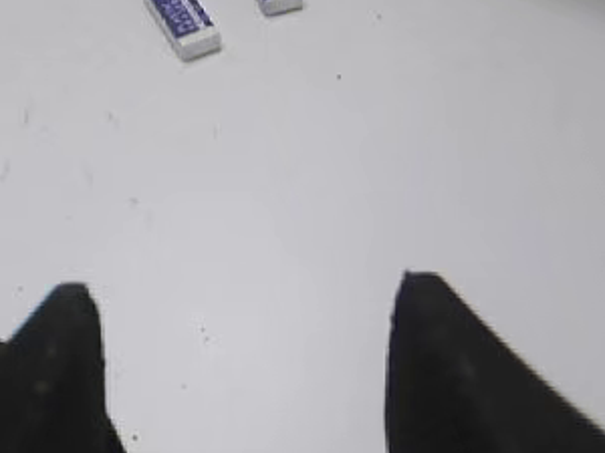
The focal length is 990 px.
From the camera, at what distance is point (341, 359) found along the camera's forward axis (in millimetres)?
371

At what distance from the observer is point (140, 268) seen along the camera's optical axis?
0.391 m

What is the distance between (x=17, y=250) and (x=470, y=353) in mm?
323

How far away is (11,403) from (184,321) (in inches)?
11.46

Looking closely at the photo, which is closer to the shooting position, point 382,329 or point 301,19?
point 382,329

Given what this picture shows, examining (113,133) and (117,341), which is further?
(113,133)

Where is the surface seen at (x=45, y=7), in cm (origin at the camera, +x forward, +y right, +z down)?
(47.1, -12.5, -10.7)

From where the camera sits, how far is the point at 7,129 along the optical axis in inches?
16.84

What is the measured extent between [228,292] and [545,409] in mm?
299

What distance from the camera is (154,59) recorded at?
0.453m

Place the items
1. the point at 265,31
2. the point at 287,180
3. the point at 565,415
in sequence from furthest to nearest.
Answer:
the point at 265,31
the point at 287,180
the point at 565,415

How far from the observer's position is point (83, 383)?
0.349ft

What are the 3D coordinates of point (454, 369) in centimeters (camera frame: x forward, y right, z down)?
(9.6, 1.4, 1.4)

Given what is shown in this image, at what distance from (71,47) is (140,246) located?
0.118m

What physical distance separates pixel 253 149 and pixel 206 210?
0.121 feet

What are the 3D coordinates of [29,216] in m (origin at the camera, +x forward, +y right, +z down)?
(0.404, -0.112, -0.004)

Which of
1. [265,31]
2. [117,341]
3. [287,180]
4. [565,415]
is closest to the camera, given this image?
[565,415]

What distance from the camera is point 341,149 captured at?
0.426 metres

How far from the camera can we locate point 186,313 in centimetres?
38.0

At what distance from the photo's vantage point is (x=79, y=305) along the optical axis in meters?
0.109

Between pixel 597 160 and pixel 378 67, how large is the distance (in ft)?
0.342

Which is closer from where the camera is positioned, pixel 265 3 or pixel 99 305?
pixel 99 305

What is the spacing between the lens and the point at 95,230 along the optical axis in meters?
0.400
